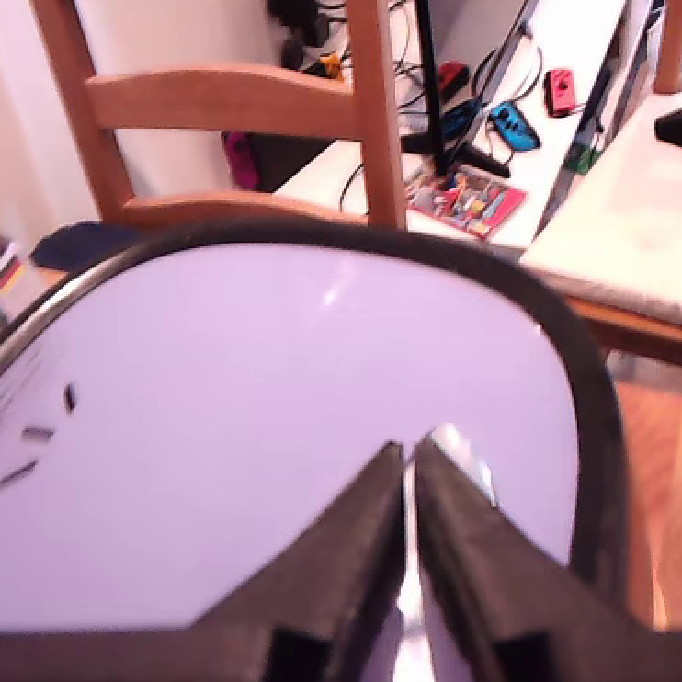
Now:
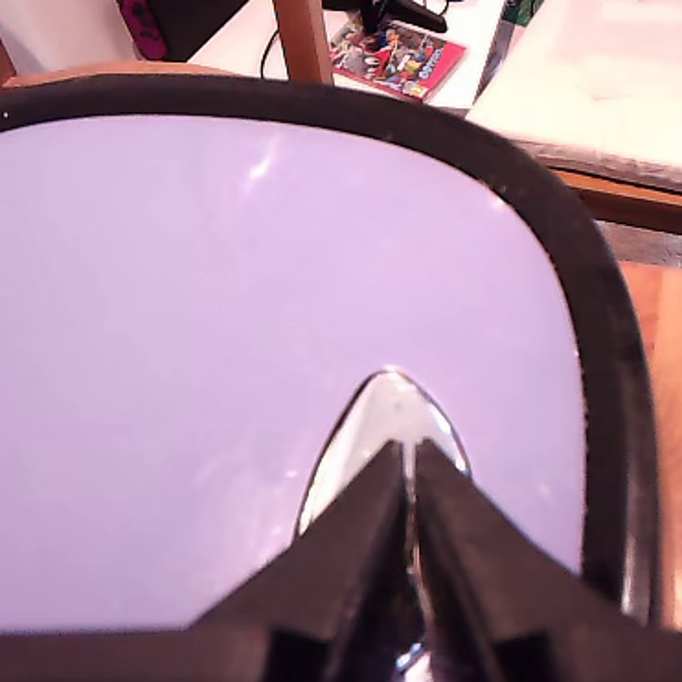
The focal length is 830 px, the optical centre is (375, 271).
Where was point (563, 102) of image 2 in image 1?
[613, 247]
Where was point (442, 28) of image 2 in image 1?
[505, 174]
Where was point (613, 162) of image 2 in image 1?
[657, 304]
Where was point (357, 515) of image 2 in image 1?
on the gripper
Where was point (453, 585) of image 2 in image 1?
on the gripper
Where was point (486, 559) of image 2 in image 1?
on the gripper
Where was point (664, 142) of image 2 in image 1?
out of view
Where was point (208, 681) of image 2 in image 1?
on the gripper
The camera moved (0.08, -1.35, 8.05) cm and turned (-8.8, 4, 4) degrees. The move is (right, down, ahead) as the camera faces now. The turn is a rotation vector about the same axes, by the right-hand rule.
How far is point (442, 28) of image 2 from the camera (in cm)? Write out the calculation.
Match in image 1: (505, 174)
Lens distortion: small
Corrected for the turn = (505, 174) rotated by (8.8, -4, -4) degrees = (437, 36)
Disparity in y = 36 - 28 = 8 px, too small to triangulate
Estimated depth ~ 109.5 cm
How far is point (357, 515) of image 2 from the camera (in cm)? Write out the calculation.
Match in image 1: it moves with the camera, so can't triangulate
Estimated depth ~ 10.4 cm
